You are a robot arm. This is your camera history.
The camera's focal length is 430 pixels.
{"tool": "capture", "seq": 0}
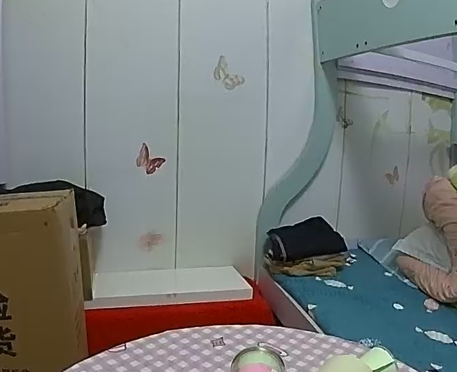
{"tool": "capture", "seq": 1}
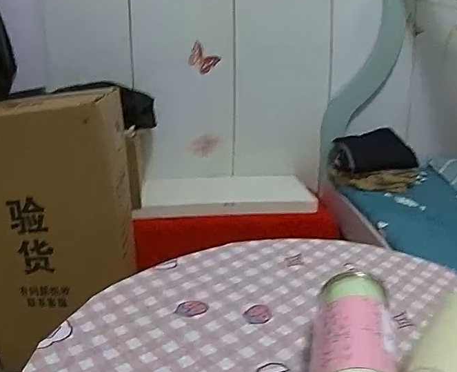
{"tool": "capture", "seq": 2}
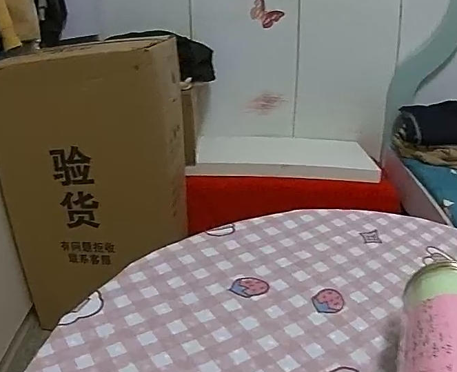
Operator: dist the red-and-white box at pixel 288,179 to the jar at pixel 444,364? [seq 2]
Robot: Around 120 cm.
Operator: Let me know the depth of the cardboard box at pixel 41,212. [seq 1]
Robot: Around 100 cm.
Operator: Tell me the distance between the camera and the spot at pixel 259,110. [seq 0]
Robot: Around 190 cm.
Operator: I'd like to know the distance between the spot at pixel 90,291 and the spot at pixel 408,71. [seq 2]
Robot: Around 140 cm.
